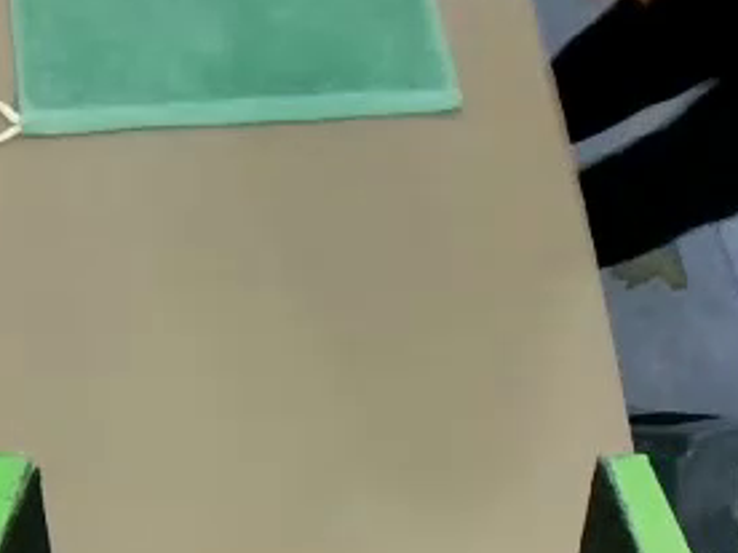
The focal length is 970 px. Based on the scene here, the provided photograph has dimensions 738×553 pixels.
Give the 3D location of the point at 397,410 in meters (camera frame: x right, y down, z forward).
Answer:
(0.021, 0.098, 0.709)

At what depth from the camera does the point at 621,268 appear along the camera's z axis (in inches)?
76.04

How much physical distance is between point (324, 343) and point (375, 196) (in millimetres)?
120

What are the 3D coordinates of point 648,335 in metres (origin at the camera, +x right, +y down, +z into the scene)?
(0.572, 0.123, 1.930)

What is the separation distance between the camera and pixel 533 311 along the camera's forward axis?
77.3 cm

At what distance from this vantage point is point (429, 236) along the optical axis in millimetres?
746

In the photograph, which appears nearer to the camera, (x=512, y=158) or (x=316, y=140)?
(x=316, y=140)

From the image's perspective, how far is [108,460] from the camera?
620 millimetres

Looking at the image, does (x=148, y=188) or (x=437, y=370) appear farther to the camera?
(x=437, y=370)

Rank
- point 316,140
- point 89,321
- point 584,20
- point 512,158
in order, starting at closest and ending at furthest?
point 89,321
point 316,140
point 512,158
point 584,20

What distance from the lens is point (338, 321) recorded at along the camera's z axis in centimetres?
70.2

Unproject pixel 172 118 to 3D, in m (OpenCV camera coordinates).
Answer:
(-0.140, -0.113, 0.679)

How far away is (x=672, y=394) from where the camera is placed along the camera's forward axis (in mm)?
1932

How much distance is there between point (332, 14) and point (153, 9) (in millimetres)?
144

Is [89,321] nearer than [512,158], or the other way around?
[89,321]

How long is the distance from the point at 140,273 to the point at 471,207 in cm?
26.9

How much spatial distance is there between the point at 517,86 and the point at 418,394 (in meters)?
0.277

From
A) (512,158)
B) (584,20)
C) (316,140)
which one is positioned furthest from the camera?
(584,20)

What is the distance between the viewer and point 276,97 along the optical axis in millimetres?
713

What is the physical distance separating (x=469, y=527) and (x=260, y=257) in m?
0.257

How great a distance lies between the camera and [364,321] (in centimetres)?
71.1

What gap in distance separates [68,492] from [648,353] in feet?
4.993

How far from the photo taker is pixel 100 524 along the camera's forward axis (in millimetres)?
610
